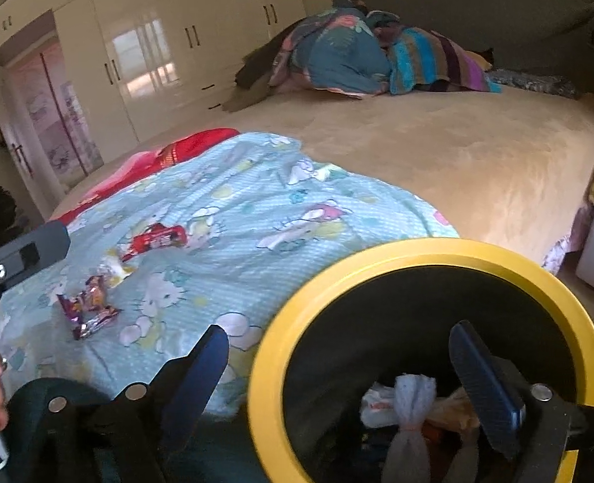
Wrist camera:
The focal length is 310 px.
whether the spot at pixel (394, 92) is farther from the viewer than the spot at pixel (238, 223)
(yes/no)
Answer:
yes
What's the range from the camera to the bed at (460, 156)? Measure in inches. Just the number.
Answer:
18.6
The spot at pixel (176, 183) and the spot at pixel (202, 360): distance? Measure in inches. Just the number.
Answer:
26.3
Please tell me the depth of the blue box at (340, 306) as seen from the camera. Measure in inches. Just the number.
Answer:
no blue box in view
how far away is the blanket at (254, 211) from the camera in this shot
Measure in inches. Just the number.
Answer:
17.6
